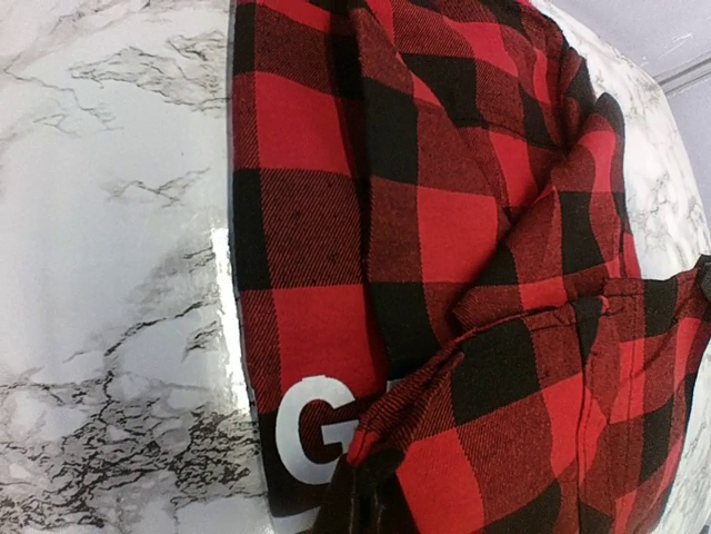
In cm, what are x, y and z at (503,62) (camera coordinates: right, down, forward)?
(7.6, -11.4, 17.0)

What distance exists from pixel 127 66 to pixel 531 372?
7.46 inches

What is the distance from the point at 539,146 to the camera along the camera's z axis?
195 millimetres

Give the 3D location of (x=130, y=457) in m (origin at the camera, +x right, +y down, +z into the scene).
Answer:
(-0.073, 0.057, 0.093)

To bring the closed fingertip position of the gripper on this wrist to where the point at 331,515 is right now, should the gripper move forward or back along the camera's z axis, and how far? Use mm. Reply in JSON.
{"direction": "back", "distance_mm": 29}

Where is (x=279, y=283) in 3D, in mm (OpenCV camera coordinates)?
(-25, 3, 113)

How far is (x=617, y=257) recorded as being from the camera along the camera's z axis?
0.188 meters

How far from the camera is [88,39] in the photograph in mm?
102

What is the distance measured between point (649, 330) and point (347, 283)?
0.160 metres

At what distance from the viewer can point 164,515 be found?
9.3 cm

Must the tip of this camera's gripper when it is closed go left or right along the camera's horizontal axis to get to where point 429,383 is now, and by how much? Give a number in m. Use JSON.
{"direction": "right", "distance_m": 0.020}

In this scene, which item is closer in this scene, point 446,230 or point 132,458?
point 132,458

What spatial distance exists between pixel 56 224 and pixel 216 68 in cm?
8.3

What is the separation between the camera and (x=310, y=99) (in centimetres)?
12.7

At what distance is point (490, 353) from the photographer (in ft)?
0.388

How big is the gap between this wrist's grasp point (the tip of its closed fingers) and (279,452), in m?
0.029

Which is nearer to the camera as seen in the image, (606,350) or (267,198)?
(267,198)

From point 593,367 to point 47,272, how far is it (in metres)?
0.212

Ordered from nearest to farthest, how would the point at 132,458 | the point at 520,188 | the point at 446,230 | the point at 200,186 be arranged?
the point at 132,458, the point at 200,186, the point at 446,230, the point at 520,188

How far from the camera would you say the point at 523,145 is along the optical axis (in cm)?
18.3

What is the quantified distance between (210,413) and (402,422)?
60 mm

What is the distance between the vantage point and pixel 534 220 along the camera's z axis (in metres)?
0.150

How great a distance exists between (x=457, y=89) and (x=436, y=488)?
0.165m

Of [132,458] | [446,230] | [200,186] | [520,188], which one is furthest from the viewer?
[520,188]

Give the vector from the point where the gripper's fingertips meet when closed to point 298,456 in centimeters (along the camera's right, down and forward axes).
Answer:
(-2.1, 0.4, 1.4)

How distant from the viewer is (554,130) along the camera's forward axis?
209 millimetres

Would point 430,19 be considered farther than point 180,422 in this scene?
Yes
